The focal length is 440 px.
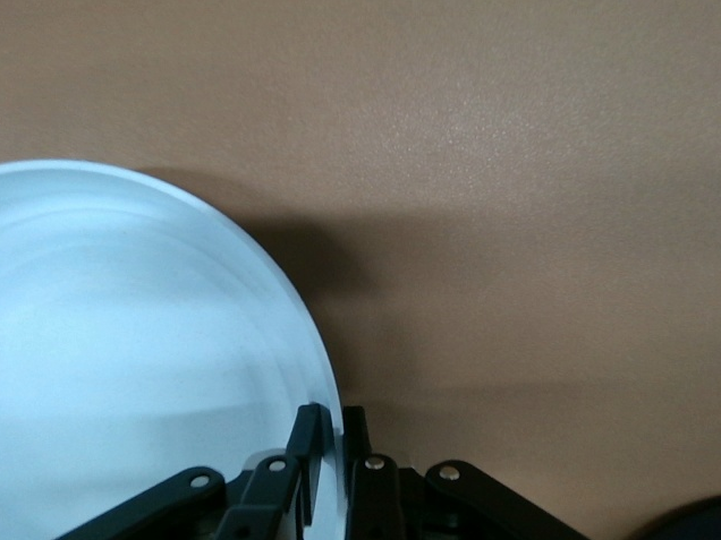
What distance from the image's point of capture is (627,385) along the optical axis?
15.8cm

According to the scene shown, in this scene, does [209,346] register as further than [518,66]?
Yes

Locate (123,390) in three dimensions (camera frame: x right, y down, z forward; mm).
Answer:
(-94, 48, 173)

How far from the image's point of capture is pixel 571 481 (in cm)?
16.6

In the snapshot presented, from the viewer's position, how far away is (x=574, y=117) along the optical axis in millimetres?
143

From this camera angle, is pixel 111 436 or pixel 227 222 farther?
pixel 111 436

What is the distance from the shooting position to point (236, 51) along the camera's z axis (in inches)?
5.76

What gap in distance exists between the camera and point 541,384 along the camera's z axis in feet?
0.525

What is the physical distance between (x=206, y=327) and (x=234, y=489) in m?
0.069

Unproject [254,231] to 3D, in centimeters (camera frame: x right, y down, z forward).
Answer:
(-3.8, -1.4, 15.9)

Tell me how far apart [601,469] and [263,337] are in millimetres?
137

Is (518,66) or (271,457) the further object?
(518,66)

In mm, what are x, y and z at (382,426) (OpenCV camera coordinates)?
(8, 60, 169)

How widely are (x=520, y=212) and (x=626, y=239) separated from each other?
38 millimetres

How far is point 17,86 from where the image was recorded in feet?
0.501

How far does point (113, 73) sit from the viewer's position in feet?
0.492

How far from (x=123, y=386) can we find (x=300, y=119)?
12.4cm

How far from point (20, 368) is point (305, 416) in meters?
0.117

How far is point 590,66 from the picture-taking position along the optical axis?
140mm

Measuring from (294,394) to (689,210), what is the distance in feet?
0.505

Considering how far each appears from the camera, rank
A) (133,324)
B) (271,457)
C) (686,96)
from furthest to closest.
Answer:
1. (133,324)
2. (686,96)
3. (271,457)

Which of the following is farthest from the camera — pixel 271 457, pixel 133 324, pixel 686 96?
pixel 133 324

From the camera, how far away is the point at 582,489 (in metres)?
0.166
